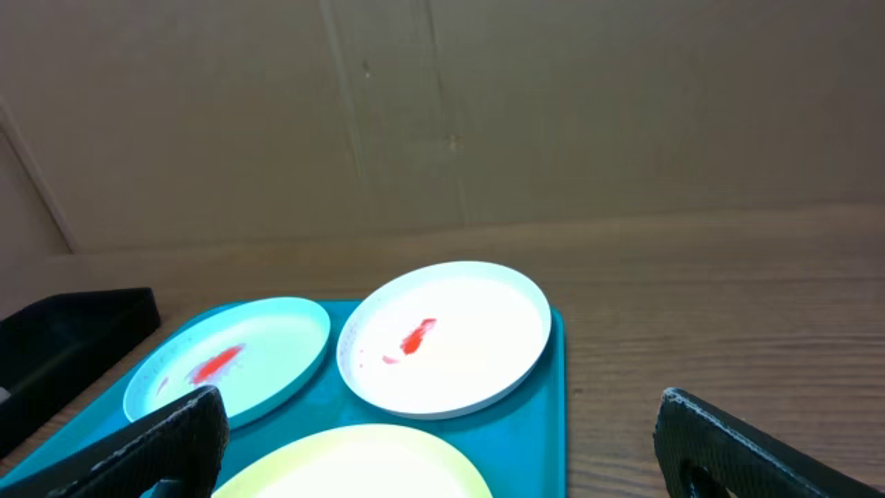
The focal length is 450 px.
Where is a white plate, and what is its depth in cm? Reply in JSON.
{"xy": [450, 340], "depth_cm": 40.0}
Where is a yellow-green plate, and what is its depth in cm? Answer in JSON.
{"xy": [360, 464], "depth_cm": 29.8}
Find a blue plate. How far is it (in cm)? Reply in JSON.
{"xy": [235, 363], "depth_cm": 44.1}
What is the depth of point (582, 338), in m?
0.390
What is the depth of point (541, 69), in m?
0.551
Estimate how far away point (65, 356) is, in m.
0.445
